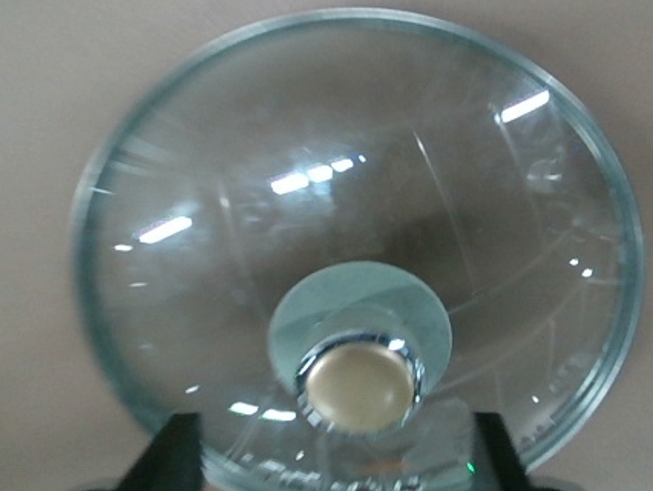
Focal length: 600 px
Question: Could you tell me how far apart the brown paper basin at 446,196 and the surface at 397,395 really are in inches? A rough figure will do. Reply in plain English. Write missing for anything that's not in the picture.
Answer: missing

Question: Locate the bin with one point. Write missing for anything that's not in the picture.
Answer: missing

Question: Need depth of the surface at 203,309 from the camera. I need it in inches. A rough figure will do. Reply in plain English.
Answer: The image puts the surface at 203,309 at a depth of 11 in.

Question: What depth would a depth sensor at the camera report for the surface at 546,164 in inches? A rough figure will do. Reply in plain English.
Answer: The z-distance from the camera to the surface at 546,164 is 9 in.

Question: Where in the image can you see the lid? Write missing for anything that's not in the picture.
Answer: 356,223

